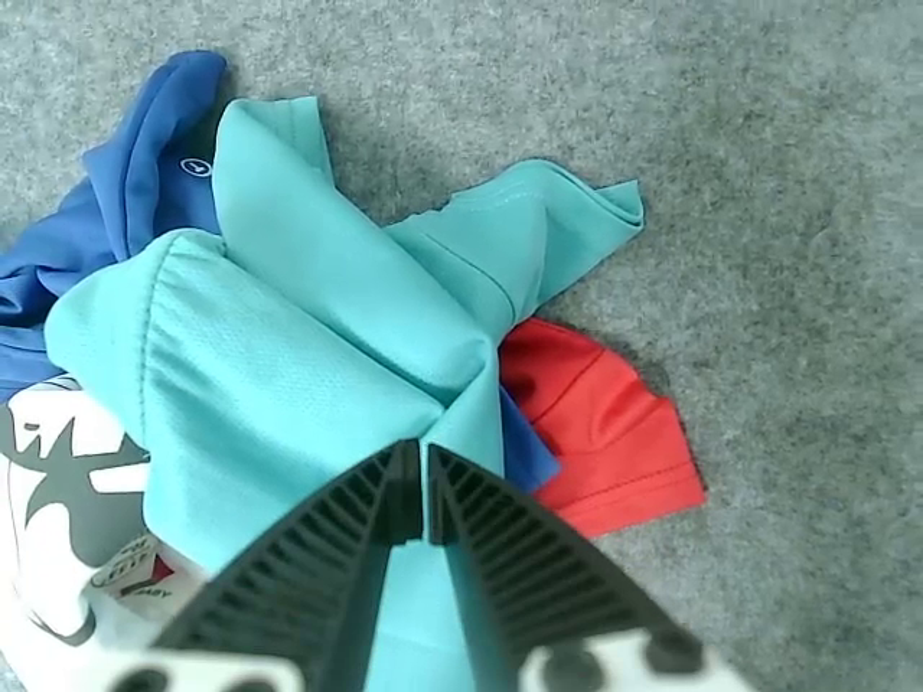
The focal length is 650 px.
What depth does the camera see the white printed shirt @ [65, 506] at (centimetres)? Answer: 18 centimeters
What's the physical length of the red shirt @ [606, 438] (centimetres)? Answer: 8 centimeters
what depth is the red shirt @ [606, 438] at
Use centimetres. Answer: 25 centimeters
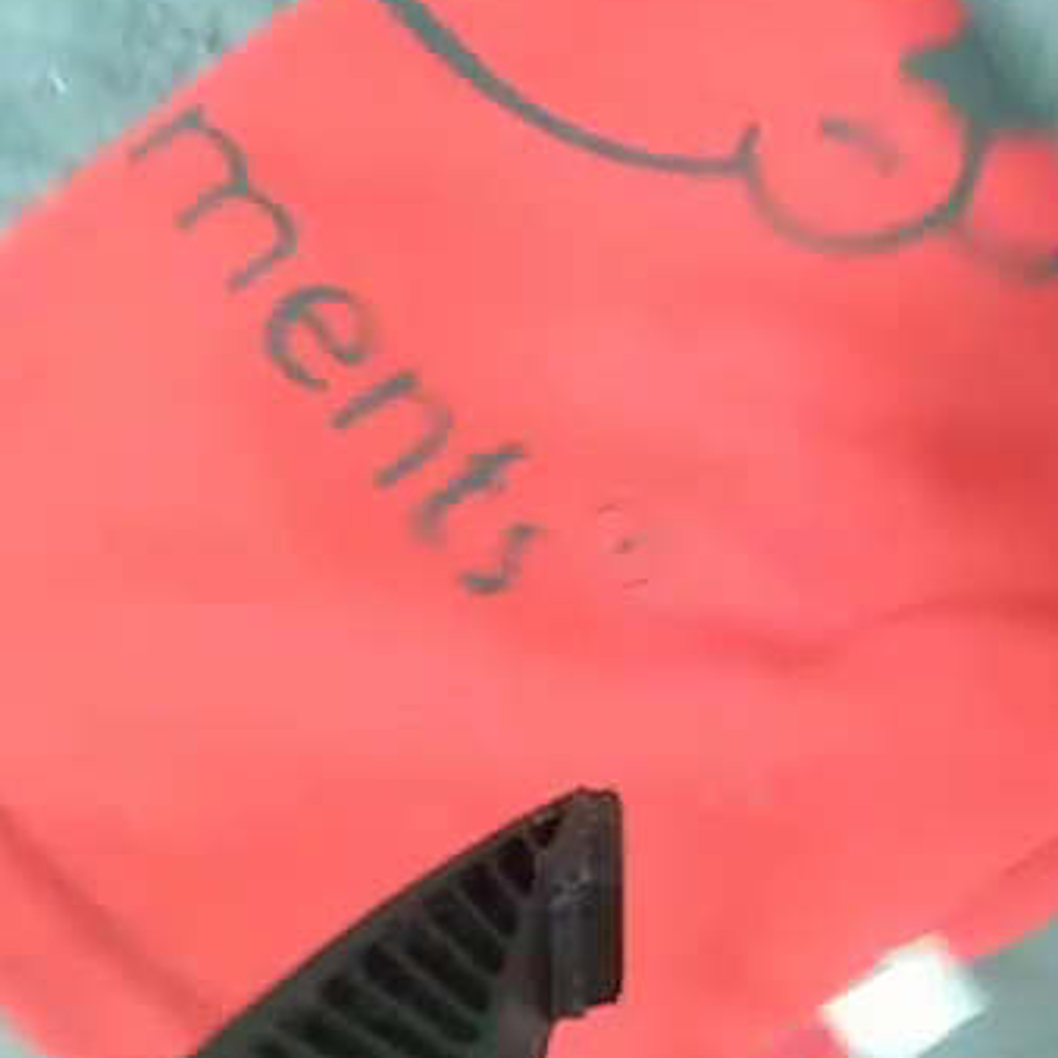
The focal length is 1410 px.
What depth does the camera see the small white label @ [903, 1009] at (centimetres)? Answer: 22 centimeters
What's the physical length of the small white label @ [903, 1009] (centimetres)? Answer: 2 centimeters
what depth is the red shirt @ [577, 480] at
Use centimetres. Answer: 20 centimeters
